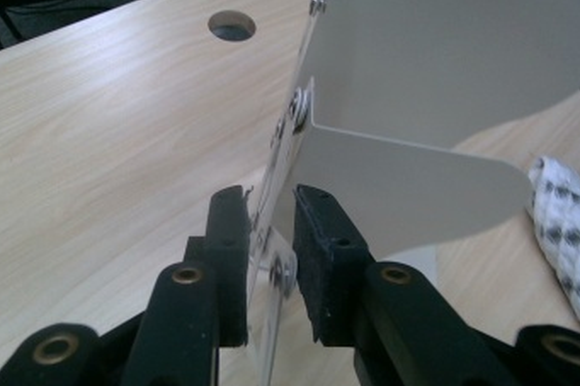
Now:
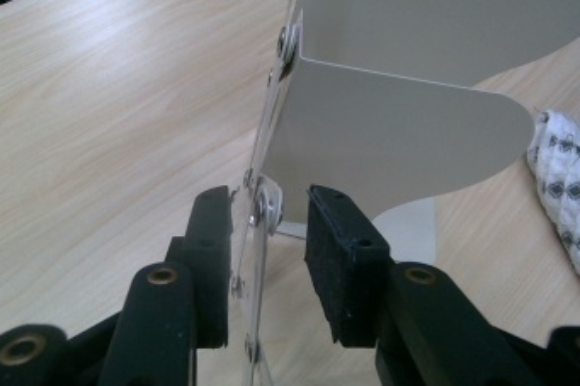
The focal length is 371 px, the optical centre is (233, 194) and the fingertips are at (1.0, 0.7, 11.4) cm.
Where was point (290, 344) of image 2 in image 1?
out of view
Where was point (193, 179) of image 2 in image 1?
[198, 218]
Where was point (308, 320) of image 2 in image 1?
[311, 364]
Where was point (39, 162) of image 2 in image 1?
[48, 198]
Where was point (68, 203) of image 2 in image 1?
[75, 239]
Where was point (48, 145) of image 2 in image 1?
[57, 181]
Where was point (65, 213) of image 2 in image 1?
[72, 249]
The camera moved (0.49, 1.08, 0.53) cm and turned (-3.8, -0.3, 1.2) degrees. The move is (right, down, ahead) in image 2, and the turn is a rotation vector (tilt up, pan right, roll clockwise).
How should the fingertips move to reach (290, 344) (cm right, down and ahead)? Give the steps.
Same point in image 1: out of view, so can't triangulate
Depth ≈ 22.5 cm
Right of the camera = (x − centre x) × depth ÷ focal length = (290 − 233) × 22.5 ÷ 371 = 3.5 cm
Down from the camera = (y − centre y) × depth ÷ focal length = (344 − 194) × 22.5 ÷ 371 = 9.1 cm
From the fingertips = (right, down, depth) − fingertips = (3.5, 9.1, 22.5) − (1.0, 0.7, 11.4) = (2.5, 8.4, 11.1) cm
If I closed now, would that point be between the fingertips? no
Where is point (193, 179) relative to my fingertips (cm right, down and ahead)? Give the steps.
Same point in image 1: (198, 218)
Lens distortion: small
Corrected for the turn = (198, 218) rotated by (3.8, 0.3, -1.2) degrees = (200, 194)
Disparity in y = 194 − 179 = 15 px
Pixels from centre = 194 − 194 = 0 px
Depth = (focal length × move down − pixels from centre × move ahead) ÷ disparity = (371 × 1.08 − 0 × 0.53) ÷ 15 = (400.68 − 0) ÷ 15 = 400.68 ÷ 15 = 26.7 cm
Right of the camera = (x − centre x) × depth ÷ focal length = (193 − 233) × 26.7 ÷ 371 = -2.9 cm
Down from the camera = (y − centre y) × depth ÷ focal length = (179 − 194) × 26.7 ÷ 371 = -1.1 cm
From the fingertips = (right, down, depth) − fingertips = (-2.9, -1.1, 26.7) − (1.0, 0.7, 11.4) = (-3.9, -1.8, 15.3) cm
If I closed now, would that point be between the fingertips? no
